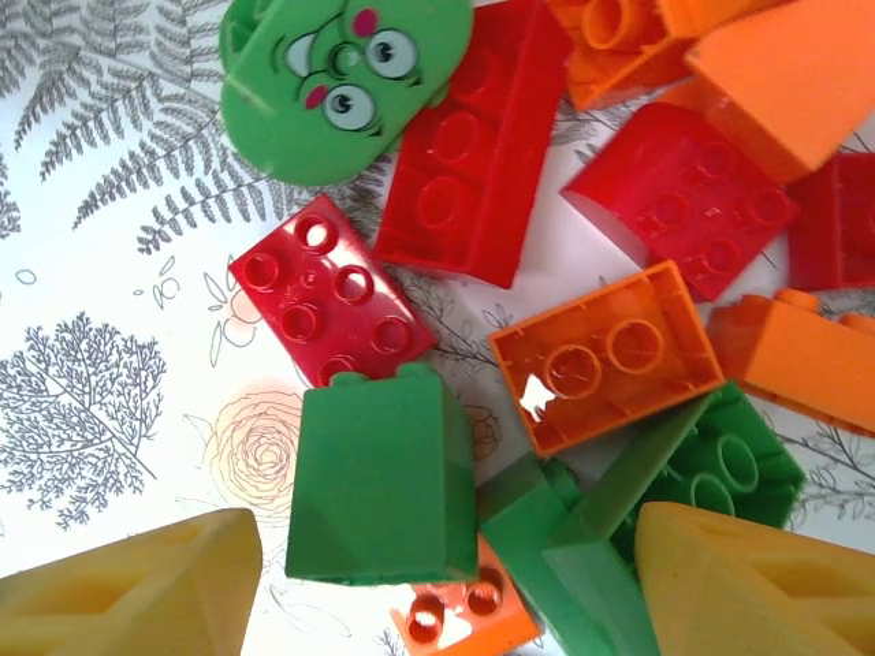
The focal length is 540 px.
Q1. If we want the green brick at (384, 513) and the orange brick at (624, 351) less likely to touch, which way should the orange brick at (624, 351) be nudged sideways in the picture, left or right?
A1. right

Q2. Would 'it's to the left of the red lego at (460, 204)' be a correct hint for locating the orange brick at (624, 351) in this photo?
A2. no

